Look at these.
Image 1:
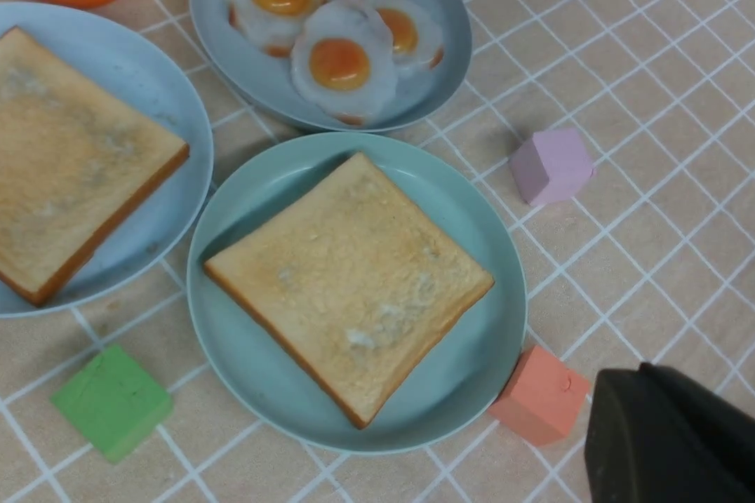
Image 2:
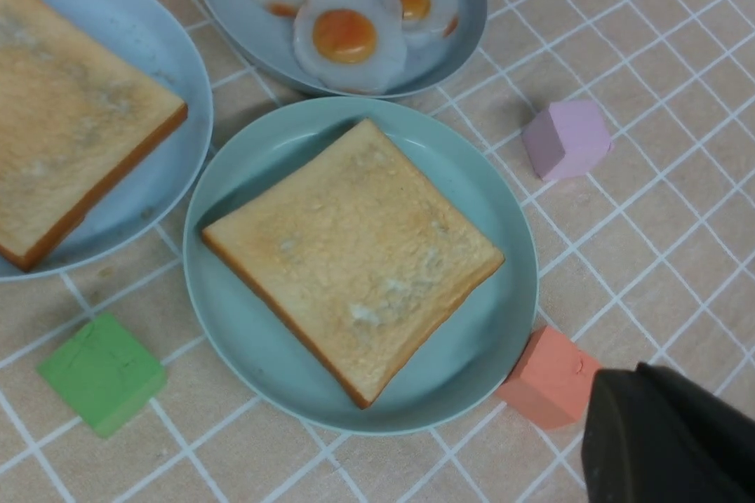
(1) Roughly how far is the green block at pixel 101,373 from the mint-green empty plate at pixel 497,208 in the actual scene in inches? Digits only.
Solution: 8.8
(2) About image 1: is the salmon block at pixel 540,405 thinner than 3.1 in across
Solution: Yes
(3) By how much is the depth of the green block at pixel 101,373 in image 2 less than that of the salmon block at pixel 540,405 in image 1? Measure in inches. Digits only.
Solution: 2.6
